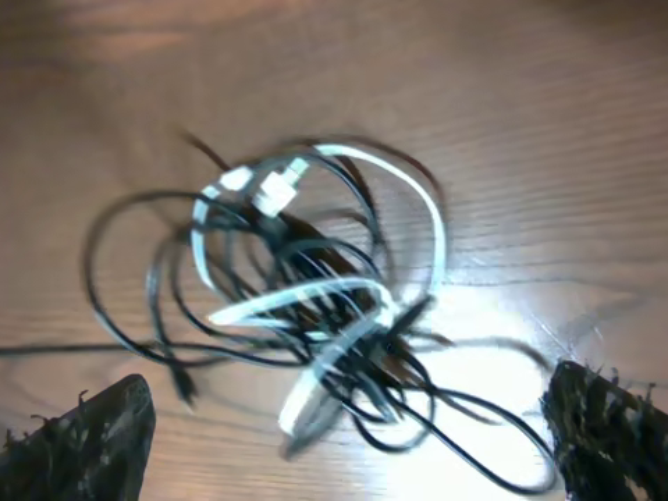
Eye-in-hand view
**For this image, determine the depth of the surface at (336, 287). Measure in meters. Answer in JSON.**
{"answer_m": 0.267}

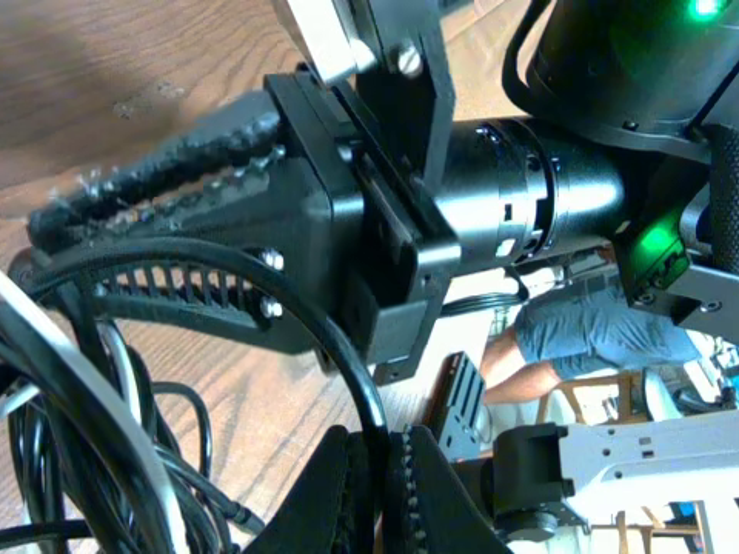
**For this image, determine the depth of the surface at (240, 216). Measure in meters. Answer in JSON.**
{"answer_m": 0.124}

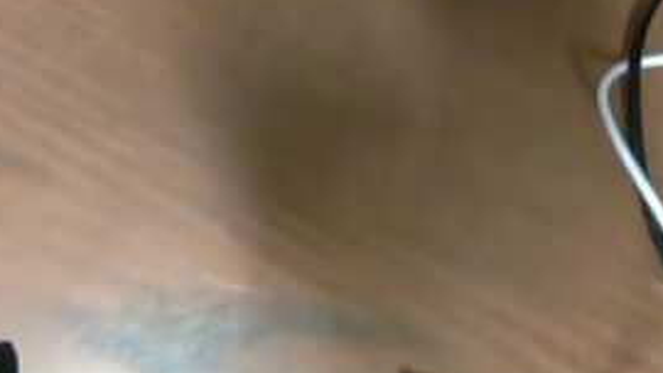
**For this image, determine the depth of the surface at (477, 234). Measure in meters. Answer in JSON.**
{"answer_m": 0.282}

